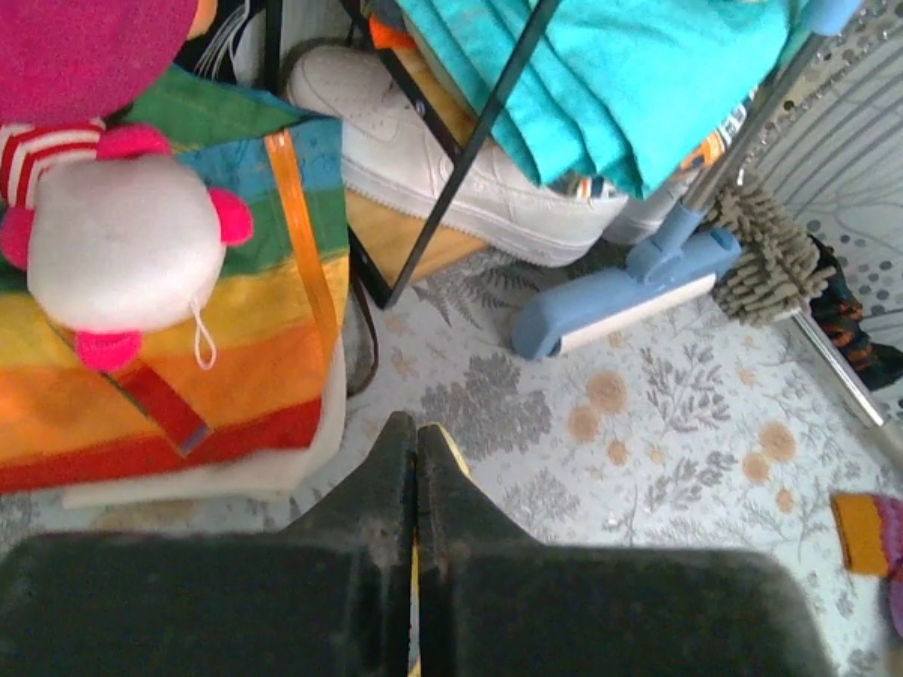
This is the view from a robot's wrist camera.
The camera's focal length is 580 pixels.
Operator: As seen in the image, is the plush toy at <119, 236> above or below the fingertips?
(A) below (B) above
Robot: (B) above
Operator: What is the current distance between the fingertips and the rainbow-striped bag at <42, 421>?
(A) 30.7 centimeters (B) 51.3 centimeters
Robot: (A) 30.7 centimeters
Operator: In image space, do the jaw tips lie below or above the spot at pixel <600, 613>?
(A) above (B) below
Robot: (A) above
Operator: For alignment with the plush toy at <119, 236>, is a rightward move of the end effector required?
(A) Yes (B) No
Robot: (B) No
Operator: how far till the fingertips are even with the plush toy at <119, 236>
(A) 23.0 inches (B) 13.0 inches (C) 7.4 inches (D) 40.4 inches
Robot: (C) 7.4 inches
